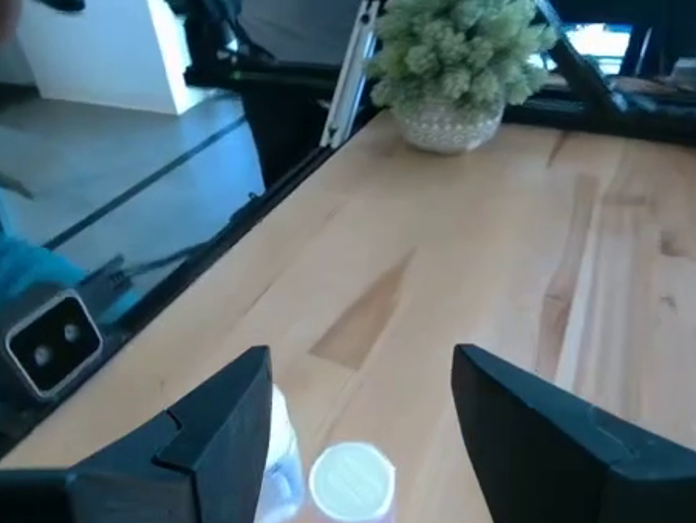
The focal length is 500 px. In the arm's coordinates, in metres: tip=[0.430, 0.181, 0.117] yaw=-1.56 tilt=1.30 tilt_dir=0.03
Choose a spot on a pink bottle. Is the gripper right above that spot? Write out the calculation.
Pink bottle: pixel (351, 474)
Going straight down, the gripper lands at: (372, 516)
Gap right in the picture ≈ -0.006 m
Gap up in the picture ≈ 0.014 m
Picture right, in the arm's axes = (cos(yaw), sin(yaw)) = (cos(-1.56), sin(-1.56)) = (0.011, -1.000)
Picture up, in the arm's axes = (-sin(yaw), cos(yaw)) = (1.000, 0.011)
Move = gap right · picture right + gap up · picture up = -0.006 · (0.011, -1.000) + 0.014 · (1.000, 0.011) = (0.014, 0.006) m
Target = tip + move = (0.430, 0.181) + (0.014, 0.006) = (0.444, 0.187) m
Length of the move = √(0.014² + 0.006²) = 0.015 m
Lined up (within 0.02 m)? 0.015 < 0.02, so yes
